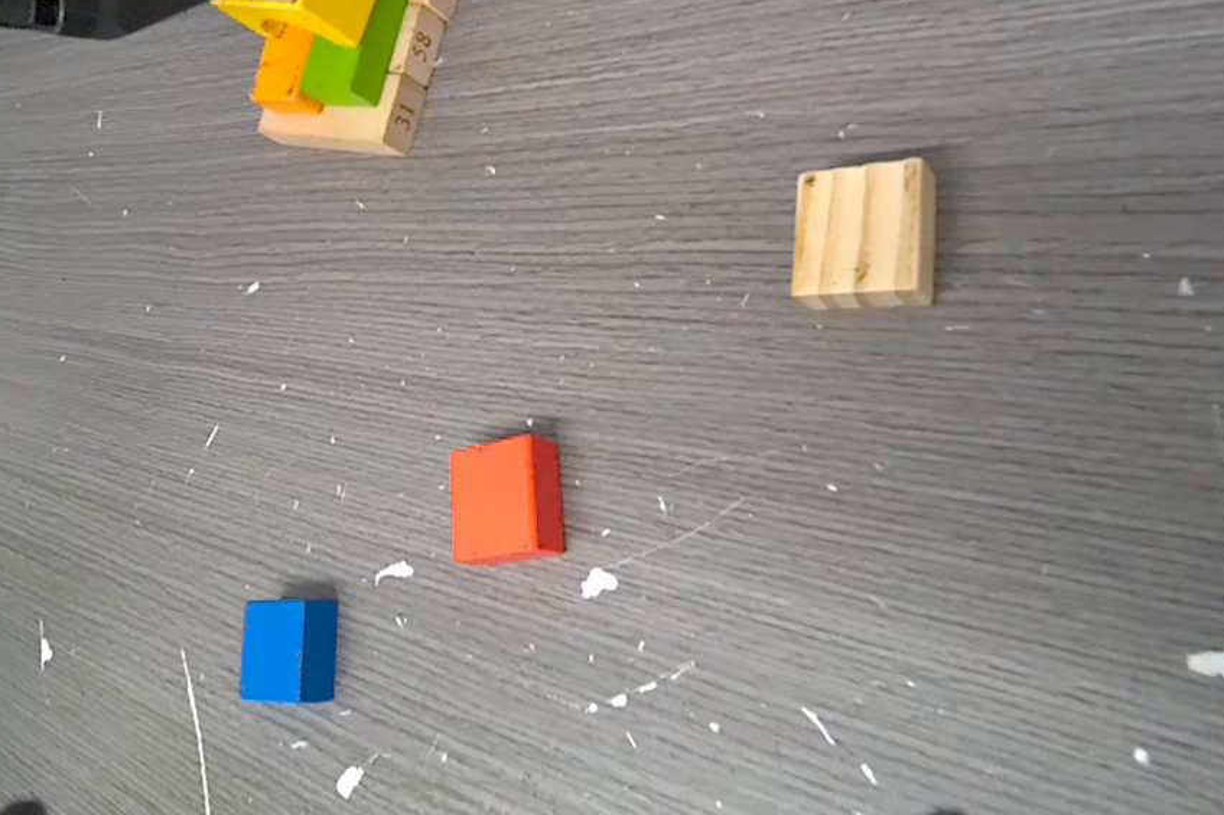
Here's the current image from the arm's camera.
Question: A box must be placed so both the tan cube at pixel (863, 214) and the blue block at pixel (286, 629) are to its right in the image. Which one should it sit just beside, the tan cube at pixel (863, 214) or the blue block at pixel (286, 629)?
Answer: the blue block

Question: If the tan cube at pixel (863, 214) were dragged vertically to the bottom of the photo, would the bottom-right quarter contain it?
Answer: yes

